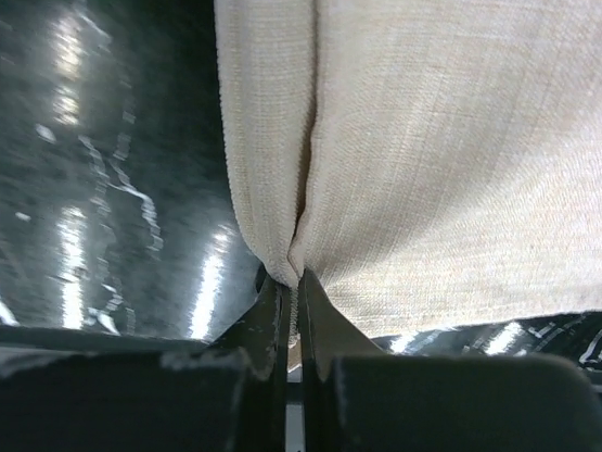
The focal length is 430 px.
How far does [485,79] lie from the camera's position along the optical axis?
0.377 ft

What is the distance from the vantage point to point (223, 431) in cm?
3.1

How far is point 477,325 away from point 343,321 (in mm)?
118

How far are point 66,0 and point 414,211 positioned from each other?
4.25 inches

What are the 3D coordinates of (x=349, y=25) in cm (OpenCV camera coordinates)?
(1.2, -4.7, 10.0)

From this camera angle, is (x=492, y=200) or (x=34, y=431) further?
(x=492, y=200)

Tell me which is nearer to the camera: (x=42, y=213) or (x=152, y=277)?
(x=42, y=213)

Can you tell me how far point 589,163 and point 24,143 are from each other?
167 millimetres

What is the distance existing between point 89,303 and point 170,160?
6.7cm

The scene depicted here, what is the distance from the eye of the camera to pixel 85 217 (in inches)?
4.95

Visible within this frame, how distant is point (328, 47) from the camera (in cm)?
10.1

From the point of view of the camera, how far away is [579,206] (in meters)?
0.15

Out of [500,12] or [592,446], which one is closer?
[592,446]

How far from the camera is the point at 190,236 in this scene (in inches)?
5.33

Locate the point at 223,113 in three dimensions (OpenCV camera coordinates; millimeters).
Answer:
(-20, -28, 108)

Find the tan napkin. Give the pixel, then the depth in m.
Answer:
(459, 123), 0.121 m

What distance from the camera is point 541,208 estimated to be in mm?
145

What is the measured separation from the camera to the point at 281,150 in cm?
11.4
